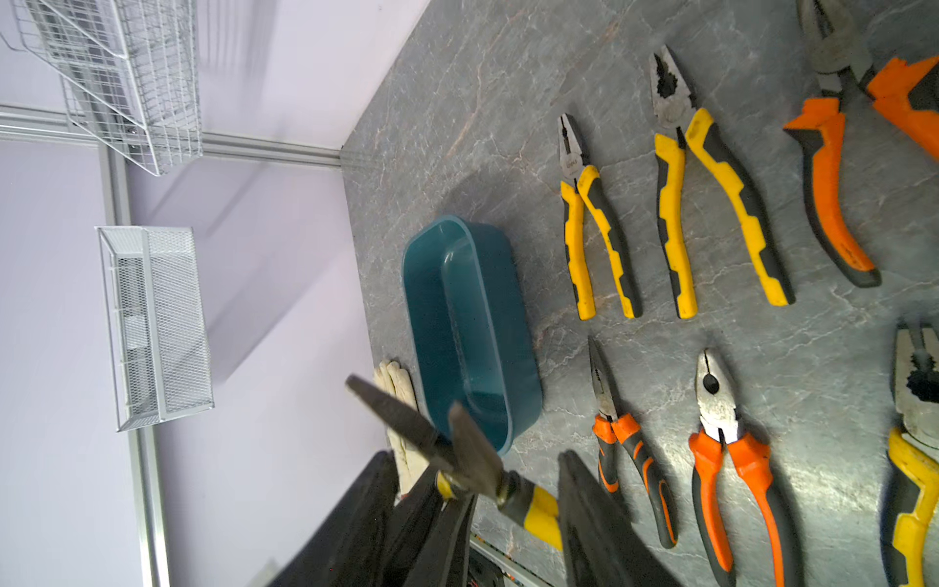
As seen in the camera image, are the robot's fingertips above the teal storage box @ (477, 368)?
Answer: No.
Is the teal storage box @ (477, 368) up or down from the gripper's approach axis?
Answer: Down.
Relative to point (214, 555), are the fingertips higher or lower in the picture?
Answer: Higher.
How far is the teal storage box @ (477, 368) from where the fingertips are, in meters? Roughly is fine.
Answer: Around 0.35 meters.
